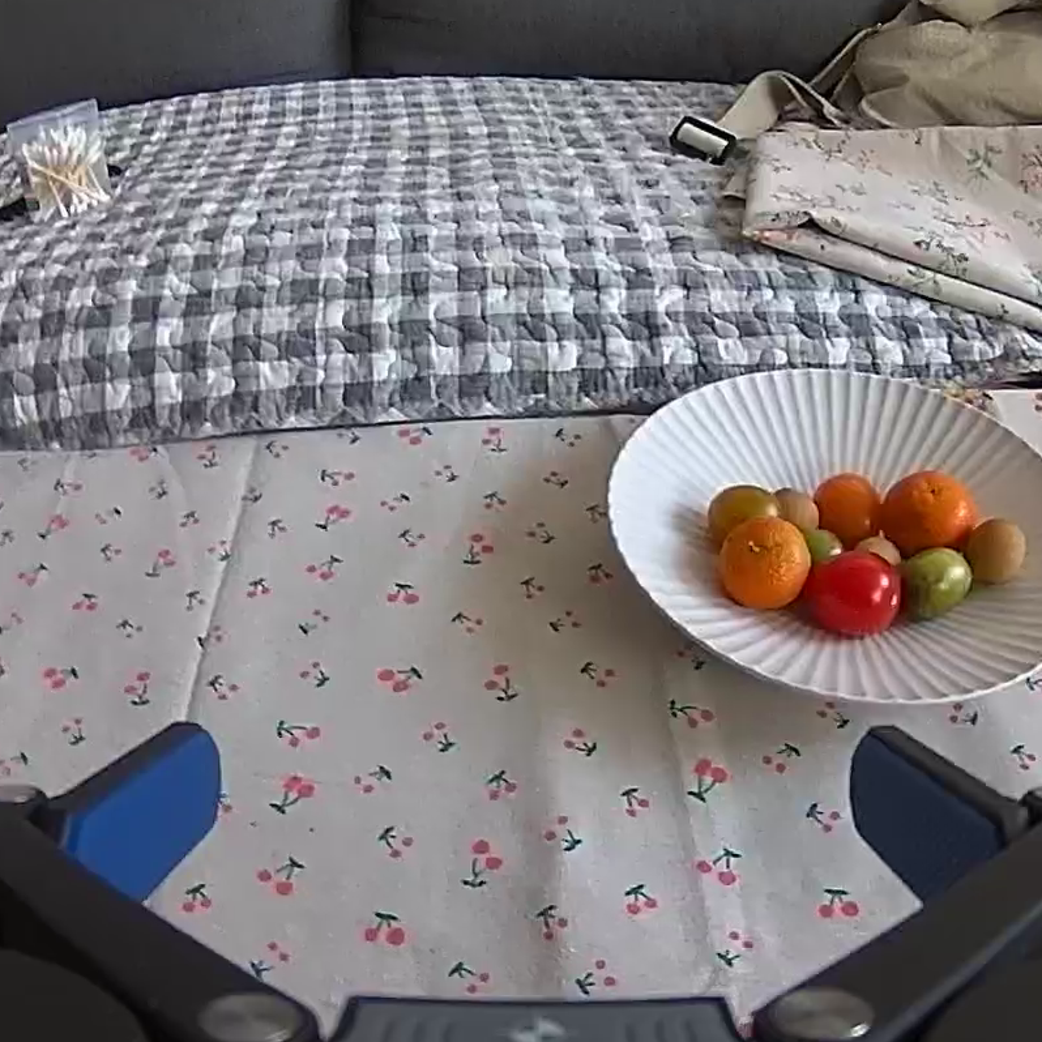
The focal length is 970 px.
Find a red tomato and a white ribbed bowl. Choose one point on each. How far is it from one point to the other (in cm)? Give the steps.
Red tomato: pixel (854, 594), depth ≈ 36.3 cm
White ribbed bowl: pixel (1017, 477), depth ≈ 41.8 cm
Difference in the image plane ≈ 11.3 cm
Depth difference = 41.8 - 36.3 = 5.5 cm
Total distance = sqrt(difference in the image plane^2 + depth difference^2) = sqrt(11.3^2 + 5.5^2) = 12.6 cm
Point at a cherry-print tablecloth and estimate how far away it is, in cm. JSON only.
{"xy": [351, 620], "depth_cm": 41.2}
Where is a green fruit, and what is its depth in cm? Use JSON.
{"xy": [935, 581], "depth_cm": 37.0}
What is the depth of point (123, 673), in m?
0.39
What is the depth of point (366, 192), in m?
0.61
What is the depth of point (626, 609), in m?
0.41
